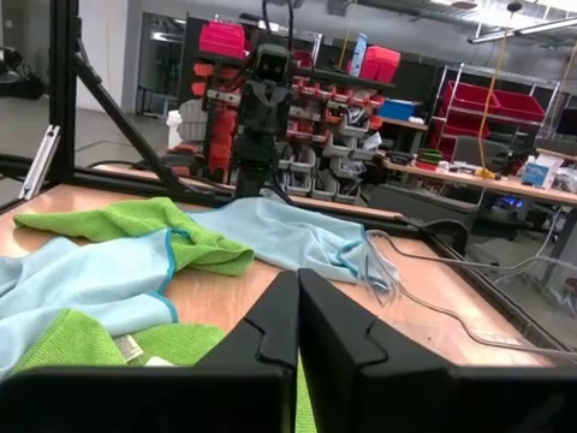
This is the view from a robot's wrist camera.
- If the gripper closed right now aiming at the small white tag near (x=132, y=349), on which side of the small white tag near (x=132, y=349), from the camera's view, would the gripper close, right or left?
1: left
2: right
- 2: right
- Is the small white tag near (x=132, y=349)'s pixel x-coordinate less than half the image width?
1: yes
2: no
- 1: yes
